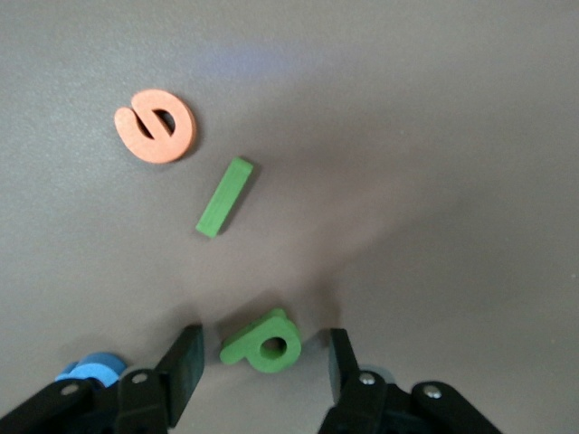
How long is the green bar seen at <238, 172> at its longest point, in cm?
3.2 cm end to end.

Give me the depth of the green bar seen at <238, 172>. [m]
0.131 m from the camera.

